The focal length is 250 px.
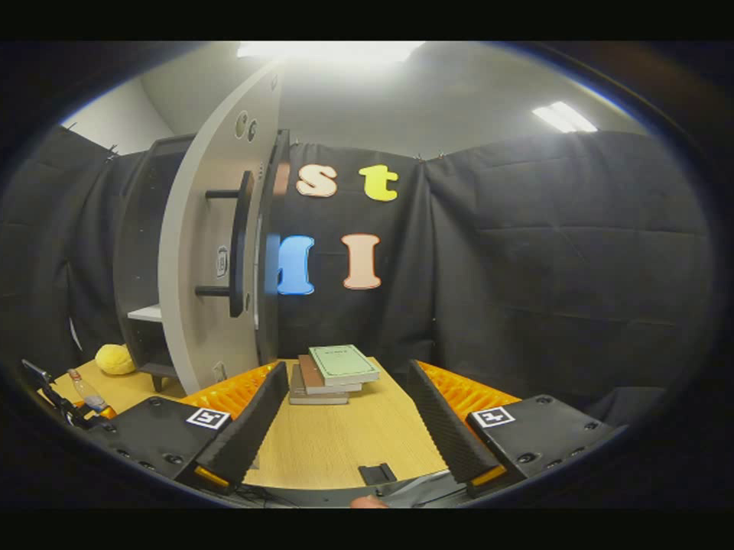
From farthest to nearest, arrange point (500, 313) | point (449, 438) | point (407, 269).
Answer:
1. point (407, 269)
2. point (500, 313)
3. point (449, 438)

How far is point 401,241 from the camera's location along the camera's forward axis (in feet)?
3.931

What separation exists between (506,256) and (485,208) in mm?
242

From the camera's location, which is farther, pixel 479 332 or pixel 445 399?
pixel 479 332

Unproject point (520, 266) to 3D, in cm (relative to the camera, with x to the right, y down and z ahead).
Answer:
(55.8, -5.1, 79.2)

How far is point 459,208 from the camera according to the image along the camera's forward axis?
104.8cm

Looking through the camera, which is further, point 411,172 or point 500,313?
point 411,172

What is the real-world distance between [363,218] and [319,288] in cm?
42.0

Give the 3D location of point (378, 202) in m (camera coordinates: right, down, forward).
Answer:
(0.061, -0.404, 1.179)

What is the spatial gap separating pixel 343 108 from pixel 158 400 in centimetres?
167.7

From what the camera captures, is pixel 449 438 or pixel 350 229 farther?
pixel 350 229

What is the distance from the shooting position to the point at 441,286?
3.712ft

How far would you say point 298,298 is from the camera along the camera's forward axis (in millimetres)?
1073

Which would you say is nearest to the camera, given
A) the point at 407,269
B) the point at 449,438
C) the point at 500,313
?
the point at 449,438

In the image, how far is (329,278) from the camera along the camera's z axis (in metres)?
1.104

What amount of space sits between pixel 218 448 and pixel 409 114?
5.968 ft

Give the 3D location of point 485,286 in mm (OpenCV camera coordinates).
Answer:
(476, 42, 932)

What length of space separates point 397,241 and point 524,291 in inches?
25.09

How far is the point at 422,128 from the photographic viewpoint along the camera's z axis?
1.329 m

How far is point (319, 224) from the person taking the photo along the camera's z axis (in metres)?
1.091

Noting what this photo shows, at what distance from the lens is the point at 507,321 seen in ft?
2.727

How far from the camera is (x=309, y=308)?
1088 millimetres

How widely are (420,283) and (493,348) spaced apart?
48.4 cm
